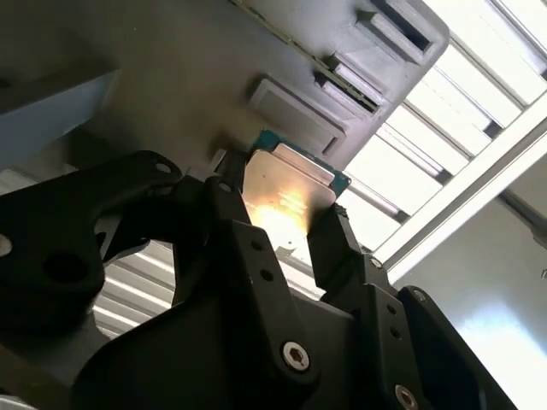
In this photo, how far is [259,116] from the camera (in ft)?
0.648

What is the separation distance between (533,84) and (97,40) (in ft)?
0.819

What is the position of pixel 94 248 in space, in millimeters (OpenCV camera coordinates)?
(-36, 9, 68)

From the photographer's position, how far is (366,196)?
23.8cm

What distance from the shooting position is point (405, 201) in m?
0.239

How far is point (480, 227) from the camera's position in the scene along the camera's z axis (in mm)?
397

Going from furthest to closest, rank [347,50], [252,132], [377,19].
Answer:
1. [252,132]
2. [347,50]
3. [377,19]

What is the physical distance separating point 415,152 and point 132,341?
0.684 feet

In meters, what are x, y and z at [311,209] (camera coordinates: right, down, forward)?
(0.017, 0.002, 0.149)

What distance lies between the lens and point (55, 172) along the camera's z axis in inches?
8.66

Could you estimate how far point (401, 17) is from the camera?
0.154m

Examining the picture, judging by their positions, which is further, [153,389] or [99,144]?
[99,144]

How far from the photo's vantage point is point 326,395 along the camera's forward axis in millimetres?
65

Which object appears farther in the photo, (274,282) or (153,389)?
(274,282)

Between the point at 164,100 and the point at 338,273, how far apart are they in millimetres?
140

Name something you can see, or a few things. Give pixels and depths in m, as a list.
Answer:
- cpu [286, 192]: 0.143 m

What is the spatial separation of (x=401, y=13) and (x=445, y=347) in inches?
5.54

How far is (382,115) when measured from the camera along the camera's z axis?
19.7cm
